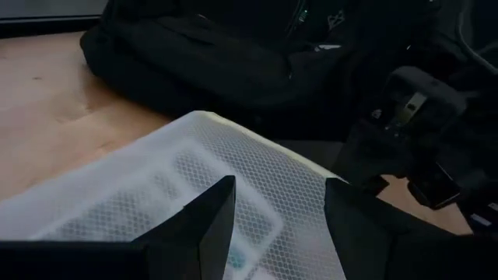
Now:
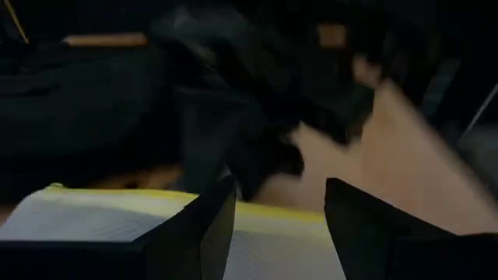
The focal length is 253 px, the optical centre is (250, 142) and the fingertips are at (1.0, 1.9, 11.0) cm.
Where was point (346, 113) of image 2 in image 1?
[464, 186]
